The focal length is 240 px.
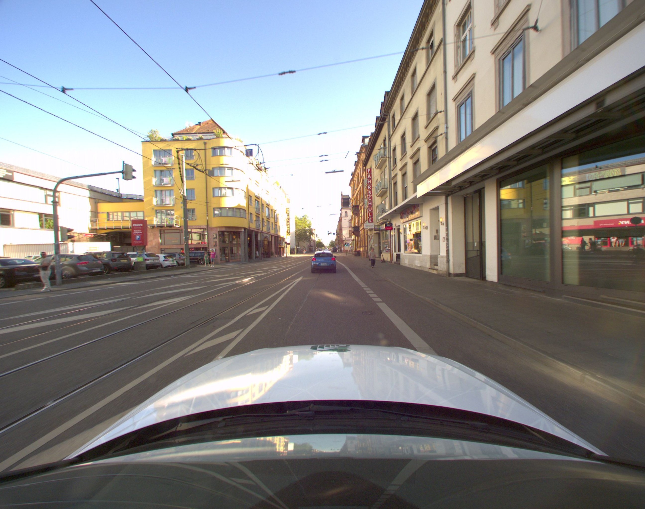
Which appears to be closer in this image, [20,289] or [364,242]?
[20,289]

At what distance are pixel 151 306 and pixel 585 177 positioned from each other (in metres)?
14.3

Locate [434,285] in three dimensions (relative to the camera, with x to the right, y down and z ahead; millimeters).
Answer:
(4095, 1234, 9213)

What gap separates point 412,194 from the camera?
12261mm

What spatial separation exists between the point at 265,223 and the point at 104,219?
2340 cm

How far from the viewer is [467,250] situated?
1058cm

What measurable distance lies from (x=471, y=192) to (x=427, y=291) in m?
5.03

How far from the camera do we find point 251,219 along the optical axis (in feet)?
128

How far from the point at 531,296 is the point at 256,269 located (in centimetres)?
1797

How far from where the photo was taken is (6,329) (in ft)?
16.8

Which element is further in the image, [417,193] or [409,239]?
[409,239]

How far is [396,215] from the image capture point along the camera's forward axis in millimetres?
19622

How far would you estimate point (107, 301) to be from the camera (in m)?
8.00

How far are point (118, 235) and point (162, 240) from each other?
34.3ft

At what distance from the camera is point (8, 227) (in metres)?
25.0

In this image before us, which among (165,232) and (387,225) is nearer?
(387,225)

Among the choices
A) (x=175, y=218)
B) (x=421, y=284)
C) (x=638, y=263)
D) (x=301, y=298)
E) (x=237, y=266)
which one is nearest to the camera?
(x=638, y=263)

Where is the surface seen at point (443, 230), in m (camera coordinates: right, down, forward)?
(5.59, -1.09, 11.60)

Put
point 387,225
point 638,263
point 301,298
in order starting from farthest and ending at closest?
point 387,225
point 301,298
point 638,263

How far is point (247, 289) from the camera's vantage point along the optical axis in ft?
31.2

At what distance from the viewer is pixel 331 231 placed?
2309 inches

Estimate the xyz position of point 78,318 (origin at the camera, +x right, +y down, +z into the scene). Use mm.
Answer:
(-6111, 1584, 5923)

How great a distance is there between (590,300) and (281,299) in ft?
24.5
